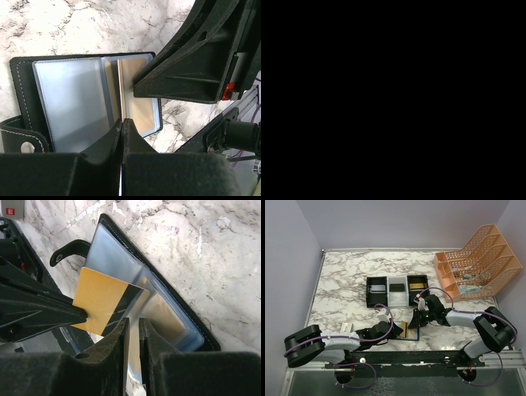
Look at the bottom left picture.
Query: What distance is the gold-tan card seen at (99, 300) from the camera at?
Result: 15 centimeters
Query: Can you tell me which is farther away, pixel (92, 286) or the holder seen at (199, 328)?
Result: pixel (92, 286)
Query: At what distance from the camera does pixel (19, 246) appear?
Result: 37 centimeters
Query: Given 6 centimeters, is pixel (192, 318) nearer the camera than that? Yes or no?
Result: no
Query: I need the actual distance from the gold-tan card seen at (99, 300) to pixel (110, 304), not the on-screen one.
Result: 1 centimeter
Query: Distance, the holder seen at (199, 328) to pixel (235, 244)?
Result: 6 centimeters
